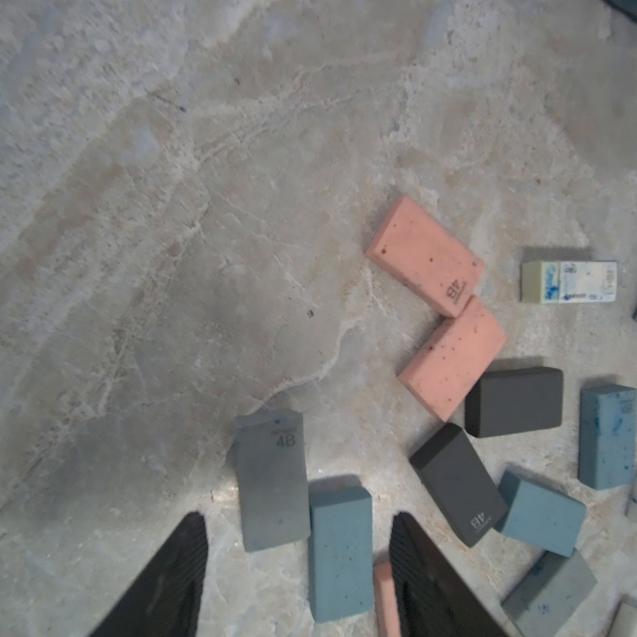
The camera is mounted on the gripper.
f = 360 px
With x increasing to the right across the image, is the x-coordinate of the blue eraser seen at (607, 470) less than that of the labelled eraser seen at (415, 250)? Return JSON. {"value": "no"}
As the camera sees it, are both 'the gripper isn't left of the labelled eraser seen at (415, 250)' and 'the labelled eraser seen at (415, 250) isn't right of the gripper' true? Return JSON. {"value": "no"}
